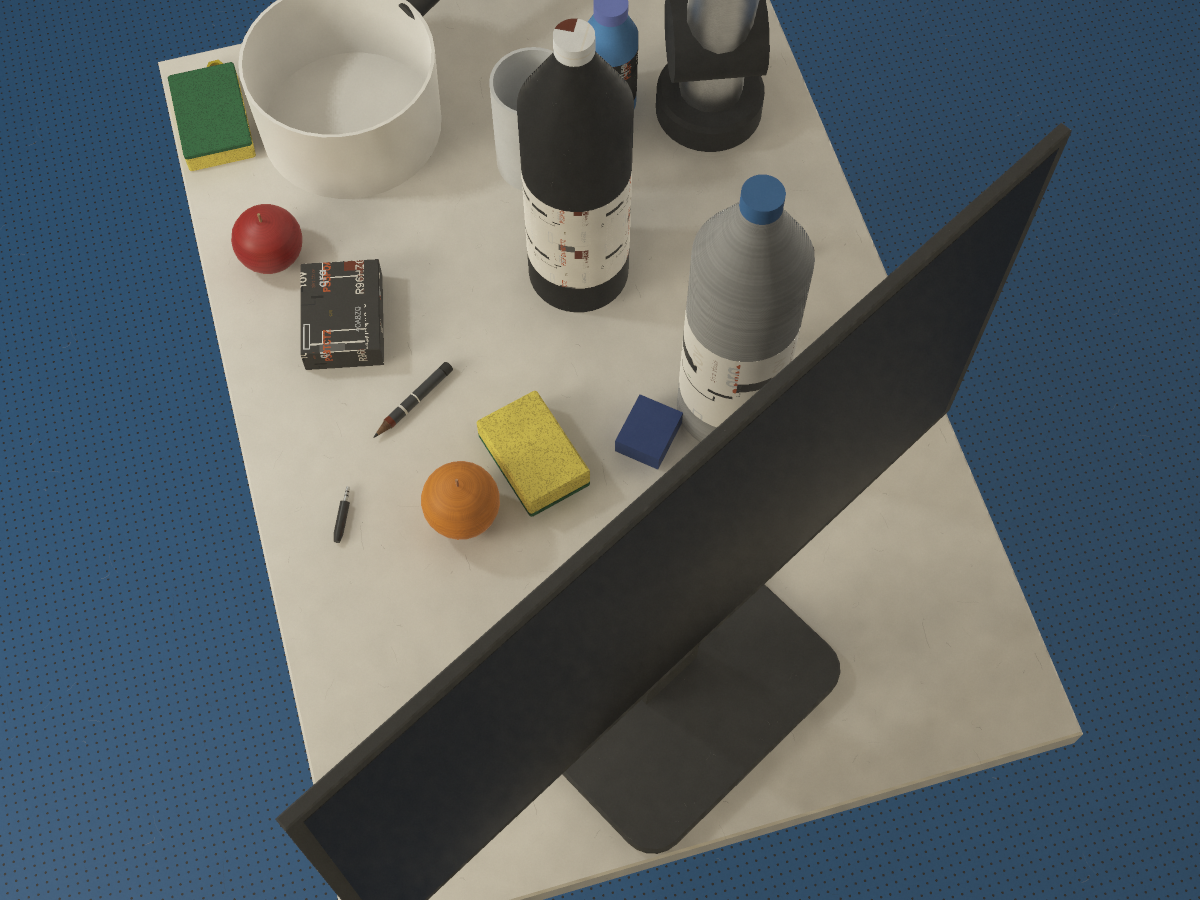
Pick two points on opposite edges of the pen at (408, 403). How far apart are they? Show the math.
Actual size ≈ 8.9 cm
Endpoints: (373, 437), (449, 365)
Apparent size = √((449 - 373)² + (437 - 365)²) = 105 px
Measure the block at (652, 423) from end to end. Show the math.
Actual size ≈ 5.3 cm
Endpoints: (634, 459), (662, 404)
Apparent size = √((662 - 634)² + (459 - 404)²) = 62 px
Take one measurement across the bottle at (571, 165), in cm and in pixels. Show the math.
Actual size ≈ 8.4 cm
Endpoints: (521, 165), (631, 165)
Apparent size = 631 - 521 = 110 px
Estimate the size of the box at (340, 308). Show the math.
Actual size ≈ 9.5 cm
Endpoints: (340, 261), (342, 367)
Apparent size = √((342 - 340)² + (367 - 261)²) = 106 px
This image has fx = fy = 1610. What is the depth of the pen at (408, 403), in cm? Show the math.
Distance = focal length · actual size / apparent size = 1610 · 8.9 / 105 = 136.5 cm
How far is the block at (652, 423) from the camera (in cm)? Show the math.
Distance = focal length · actual size / apparent size = 1610 · 5.3 / 62 = 137.6 cm
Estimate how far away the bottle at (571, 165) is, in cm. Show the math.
Distance = focal length · actual size / apparent size = 1610 · 8.4 / 110 = 122.9 cm
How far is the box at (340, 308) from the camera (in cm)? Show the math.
Distance = focal length · actual size / apparent size = 1610 · 9.5 / 106 = 144.3 cm
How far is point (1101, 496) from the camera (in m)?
2.089
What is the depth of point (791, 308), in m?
1.147
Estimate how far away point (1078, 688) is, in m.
1.978
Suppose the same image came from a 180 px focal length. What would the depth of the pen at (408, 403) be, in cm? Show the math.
Distance = focal length · actual size / apparent size = 180 · 8.9 / 105 = 15.3 cm
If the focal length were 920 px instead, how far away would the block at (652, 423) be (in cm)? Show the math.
Distance = focal length · actual size / apparent size = 920 · 5.3 / 62 = 78.6 cm
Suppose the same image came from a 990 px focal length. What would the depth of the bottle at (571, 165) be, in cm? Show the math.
Distance = focal length · actual size / apparent size = 990 · 8.4 / 110 = 75.6 cm
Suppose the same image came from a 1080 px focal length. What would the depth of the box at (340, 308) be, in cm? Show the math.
Distance = focal length · actual size / apparent size = 1080 · 9.5 / 106 = 96.8 cm
